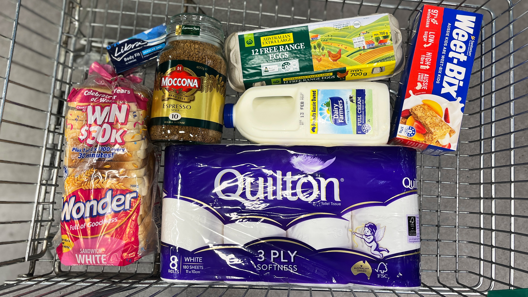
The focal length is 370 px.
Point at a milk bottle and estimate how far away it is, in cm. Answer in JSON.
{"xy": [312, 113], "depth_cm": 55.9}
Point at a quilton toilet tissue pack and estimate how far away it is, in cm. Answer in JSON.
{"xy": [291, 216], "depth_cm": 55.4}
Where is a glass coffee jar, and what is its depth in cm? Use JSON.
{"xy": [190, 83], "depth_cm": 53.7}
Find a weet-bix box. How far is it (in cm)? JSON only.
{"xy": [436, 80], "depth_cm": 56.2}
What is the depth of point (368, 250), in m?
0.543
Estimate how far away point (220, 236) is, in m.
0.553
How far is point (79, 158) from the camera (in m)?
0.554
